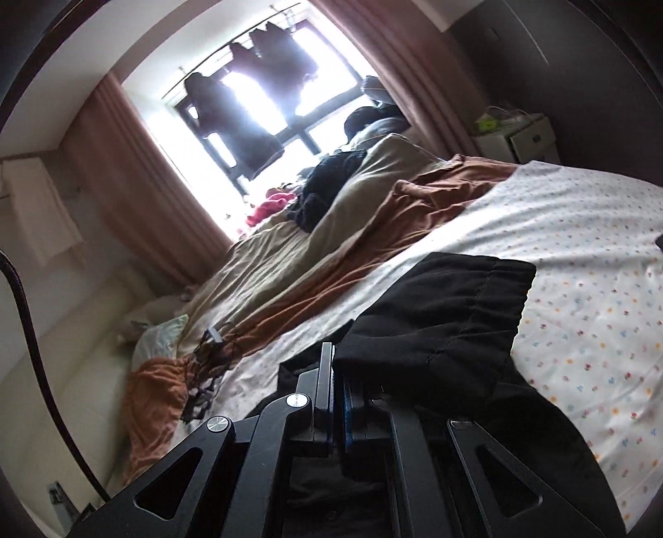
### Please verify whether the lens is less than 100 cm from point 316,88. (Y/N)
N.

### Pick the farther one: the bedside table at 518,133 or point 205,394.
The bedside table at 518,133.

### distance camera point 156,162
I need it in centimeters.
104.6 cm.

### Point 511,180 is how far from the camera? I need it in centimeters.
48.1 cm.

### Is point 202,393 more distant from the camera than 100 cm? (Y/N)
N.

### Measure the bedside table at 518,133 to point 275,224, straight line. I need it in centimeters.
133.5 cm.

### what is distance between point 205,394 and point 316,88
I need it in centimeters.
226.1 cm.

